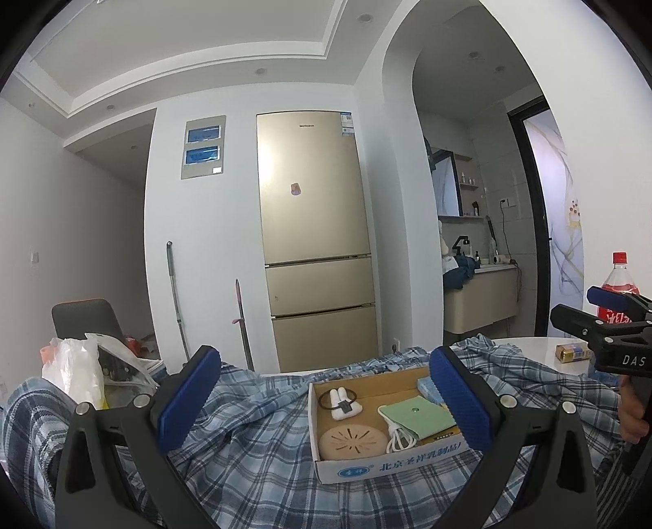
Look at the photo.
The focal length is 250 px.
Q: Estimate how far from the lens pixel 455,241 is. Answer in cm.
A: 188.2
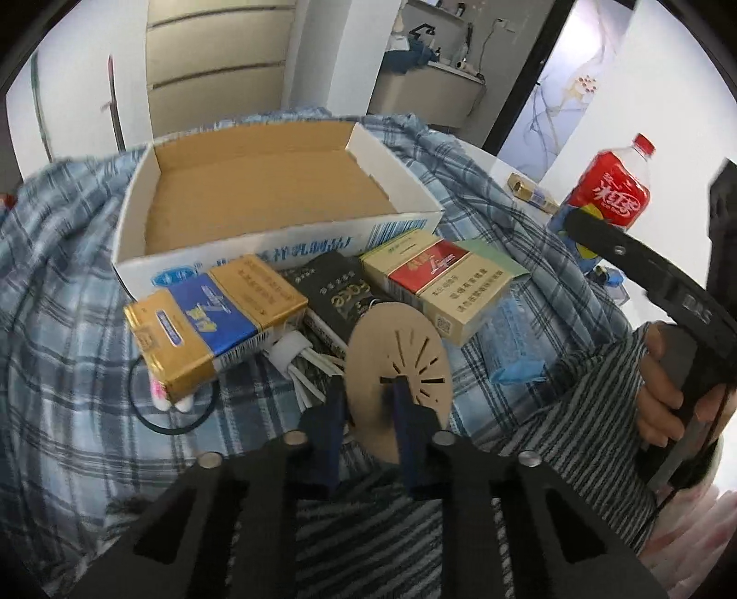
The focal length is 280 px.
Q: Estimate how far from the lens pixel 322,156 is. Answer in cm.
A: 28.8
